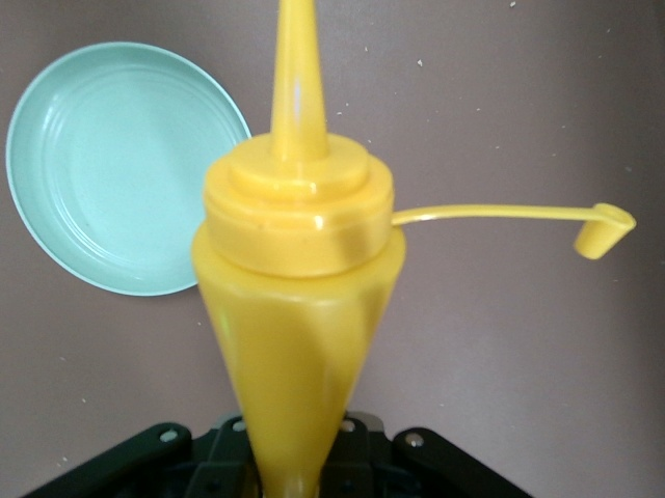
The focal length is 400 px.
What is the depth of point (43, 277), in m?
0.360
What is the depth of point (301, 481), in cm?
9.8
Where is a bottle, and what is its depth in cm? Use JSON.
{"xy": [296, 312], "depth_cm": 6.9}
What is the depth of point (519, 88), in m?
0.341
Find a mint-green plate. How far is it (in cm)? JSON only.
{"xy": [114, 166], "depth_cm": 33.8}
